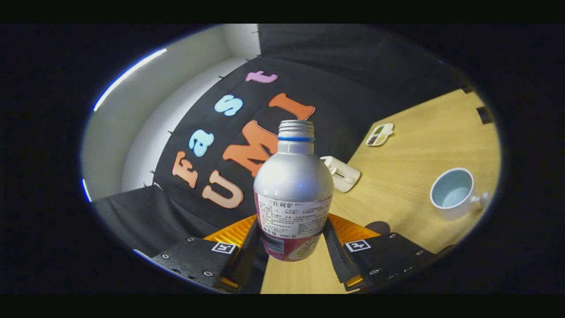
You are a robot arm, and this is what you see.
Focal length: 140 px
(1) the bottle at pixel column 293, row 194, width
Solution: It measures about 60 mm.
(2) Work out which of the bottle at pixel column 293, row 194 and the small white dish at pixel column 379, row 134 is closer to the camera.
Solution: It looks like the bottle is nearer.
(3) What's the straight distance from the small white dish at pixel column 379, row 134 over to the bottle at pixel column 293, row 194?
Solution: Around 592 mm, point to point.
